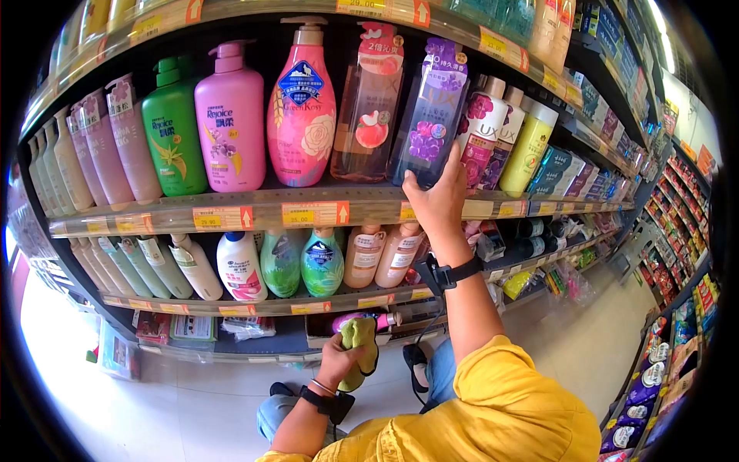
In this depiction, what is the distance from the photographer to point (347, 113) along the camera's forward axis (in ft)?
0.969

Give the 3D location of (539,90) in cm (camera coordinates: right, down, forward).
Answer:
(39.3, -30.0, 37.2)

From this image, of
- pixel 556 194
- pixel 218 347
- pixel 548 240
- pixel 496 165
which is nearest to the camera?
pixel 496 165

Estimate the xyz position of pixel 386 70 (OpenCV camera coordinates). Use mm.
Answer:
(22, -188, 250)

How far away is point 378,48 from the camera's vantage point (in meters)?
0.230

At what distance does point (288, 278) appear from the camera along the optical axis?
18.45 inches

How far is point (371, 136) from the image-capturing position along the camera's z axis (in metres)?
0.308

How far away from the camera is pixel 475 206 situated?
1.367 feet

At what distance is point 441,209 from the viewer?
0.312 metres

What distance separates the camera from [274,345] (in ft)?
2.085

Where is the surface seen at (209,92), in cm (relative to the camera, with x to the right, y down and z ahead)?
(-18.2, -14.6, 19.4)

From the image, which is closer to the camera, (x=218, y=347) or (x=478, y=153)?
(x=478, y=153)

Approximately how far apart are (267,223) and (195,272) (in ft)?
0.606

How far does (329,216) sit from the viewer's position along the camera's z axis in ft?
1.075

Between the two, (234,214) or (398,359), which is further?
(398,359)

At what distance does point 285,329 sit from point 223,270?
0.380m

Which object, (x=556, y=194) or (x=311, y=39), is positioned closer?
(x=311, y=39)

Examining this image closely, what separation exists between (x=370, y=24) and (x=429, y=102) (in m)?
0.128

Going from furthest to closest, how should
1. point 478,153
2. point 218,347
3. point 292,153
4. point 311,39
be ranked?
point 218,347 > point 478,153 > point 292,153 > point 311,39

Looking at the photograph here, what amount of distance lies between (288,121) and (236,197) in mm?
766

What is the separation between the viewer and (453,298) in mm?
317

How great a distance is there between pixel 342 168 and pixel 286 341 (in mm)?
589

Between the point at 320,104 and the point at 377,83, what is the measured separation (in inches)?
3.03
